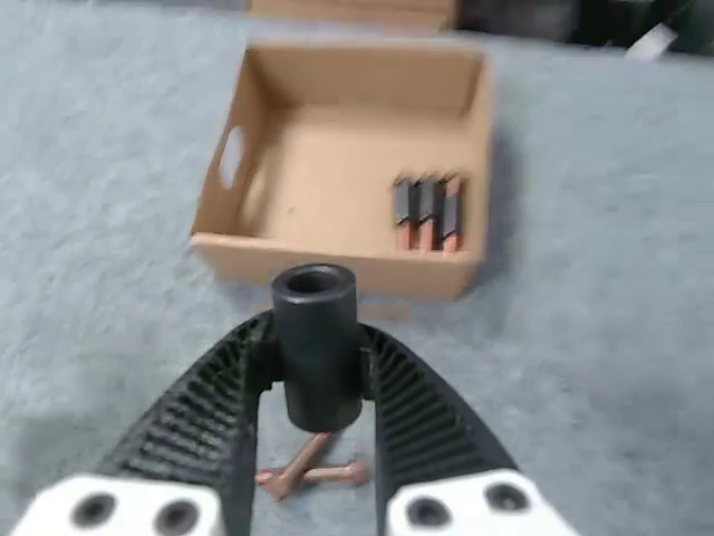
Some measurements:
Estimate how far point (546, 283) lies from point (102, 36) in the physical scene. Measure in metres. About 0.528 m, straight-line.
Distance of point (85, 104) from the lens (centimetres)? Depth: 51.4 cm.
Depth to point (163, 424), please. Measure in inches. Approximately 3.7 in.
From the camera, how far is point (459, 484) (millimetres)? Maybe 80 mm.
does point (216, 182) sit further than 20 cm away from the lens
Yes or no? Yes.
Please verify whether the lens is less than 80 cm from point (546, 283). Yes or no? Yes.
